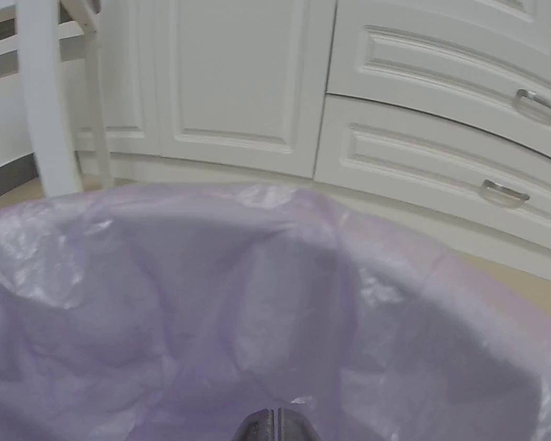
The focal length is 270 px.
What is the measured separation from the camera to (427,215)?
0.55 m

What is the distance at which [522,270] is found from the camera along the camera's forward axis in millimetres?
507

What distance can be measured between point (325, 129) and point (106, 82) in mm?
589

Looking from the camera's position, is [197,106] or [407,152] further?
[197,106]

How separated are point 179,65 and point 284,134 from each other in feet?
0.95

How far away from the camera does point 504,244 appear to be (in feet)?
1.65

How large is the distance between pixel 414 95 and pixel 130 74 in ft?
2.12

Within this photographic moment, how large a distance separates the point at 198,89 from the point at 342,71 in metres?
0.31

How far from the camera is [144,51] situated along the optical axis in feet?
1.88

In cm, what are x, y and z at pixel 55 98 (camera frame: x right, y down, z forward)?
(-14.9, -9.1, 15.0)

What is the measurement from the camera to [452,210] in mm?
517

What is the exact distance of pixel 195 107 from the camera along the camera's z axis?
604 mm

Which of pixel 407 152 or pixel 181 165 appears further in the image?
pixel 181 165

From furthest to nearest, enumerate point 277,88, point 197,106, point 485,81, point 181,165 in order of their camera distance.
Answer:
point 181,165 > point 197,106 > point 277,88 > point 485,81

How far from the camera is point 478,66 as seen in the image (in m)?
0.39

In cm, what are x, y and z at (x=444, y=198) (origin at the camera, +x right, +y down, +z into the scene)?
(34.9, -5.6, 51.4)

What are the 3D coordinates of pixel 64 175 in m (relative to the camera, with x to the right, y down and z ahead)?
(-0.156, -0.040, 0.173)

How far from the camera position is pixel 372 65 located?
45.6 centimetres

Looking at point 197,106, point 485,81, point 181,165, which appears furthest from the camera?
point 181,165

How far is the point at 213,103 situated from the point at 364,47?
32.9 cm

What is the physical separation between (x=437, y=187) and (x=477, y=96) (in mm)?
192

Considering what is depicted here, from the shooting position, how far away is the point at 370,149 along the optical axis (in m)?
0.53

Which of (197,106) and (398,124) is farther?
(197,106)
